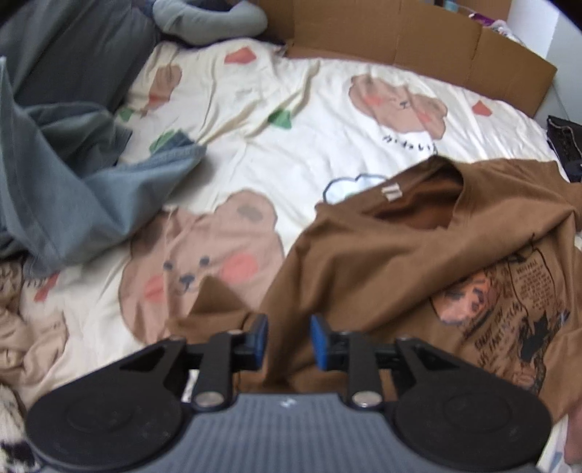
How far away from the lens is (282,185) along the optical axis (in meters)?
0.324

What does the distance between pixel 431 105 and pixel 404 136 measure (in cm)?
15.8

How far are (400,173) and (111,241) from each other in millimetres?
358

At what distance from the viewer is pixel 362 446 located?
0.042m

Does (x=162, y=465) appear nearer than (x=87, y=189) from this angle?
Yes

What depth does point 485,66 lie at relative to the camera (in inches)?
16.25

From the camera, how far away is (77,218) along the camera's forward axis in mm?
226

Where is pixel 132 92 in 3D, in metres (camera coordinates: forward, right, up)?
(0.426, -0.332, 0.339)

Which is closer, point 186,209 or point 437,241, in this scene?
point 437,241

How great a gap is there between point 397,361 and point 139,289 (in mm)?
256

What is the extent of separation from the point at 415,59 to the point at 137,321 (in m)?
0.795

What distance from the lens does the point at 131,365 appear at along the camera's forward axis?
68 mm

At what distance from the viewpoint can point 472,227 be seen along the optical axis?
0.816 feet

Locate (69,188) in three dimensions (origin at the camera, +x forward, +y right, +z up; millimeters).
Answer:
(220, -246, 71)

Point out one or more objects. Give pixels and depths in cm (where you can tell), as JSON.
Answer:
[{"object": "dark grey pillow", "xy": [73, 55]}, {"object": "bear-print bedsheet", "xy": [255, 120], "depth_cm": 38.7}, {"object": "brown T-shirt", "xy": [382, 255]}]

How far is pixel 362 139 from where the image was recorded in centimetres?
36.3

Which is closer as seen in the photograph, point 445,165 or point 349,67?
point 445,165

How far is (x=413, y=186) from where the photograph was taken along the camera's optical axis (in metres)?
0.292
